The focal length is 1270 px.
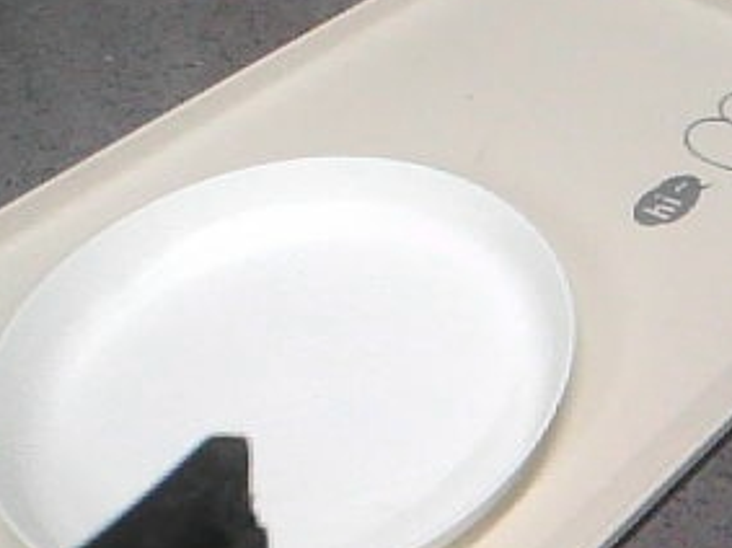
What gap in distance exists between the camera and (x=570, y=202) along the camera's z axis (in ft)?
1.48

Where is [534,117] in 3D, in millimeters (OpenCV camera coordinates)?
(66, -62, 494)

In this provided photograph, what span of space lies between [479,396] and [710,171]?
0.13 m

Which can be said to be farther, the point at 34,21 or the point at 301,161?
the point at 34,21

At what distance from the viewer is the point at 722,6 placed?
1.717ft

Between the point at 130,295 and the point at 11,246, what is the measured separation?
0.214 feet

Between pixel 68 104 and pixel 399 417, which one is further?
pixel 68 104

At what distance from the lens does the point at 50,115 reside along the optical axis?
1.845ft

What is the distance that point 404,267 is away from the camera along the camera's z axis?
44.1 cm

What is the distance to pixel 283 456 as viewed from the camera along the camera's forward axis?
1.283 ft

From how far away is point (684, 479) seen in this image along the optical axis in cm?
36.0

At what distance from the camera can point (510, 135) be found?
488mm

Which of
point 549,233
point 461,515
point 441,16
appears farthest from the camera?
point 441,16

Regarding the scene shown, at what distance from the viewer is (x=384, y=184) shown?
467mm

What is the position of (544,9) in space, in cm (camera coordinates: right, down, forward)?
(7.8, -11.7, 55.1)

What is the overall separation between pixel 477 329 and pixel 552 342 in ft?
0.10

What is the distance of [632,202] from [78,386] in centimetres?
19.7

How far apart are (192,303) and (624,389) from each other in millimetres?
155

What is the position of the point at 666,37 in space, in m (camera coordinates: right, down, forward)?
(0.125, -0.099, 0.518)

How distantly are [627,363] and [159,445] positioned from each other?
147 millimetres

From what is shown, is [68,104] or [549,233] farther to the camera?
[68,104]

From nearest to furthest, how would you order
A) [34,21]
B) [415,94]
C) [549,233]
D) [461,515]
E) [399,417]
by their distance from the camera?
[461,515] → [399,417] → [549,233] → [415,94] → [34,21]

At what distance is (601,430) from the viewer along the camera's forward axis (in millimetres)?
376
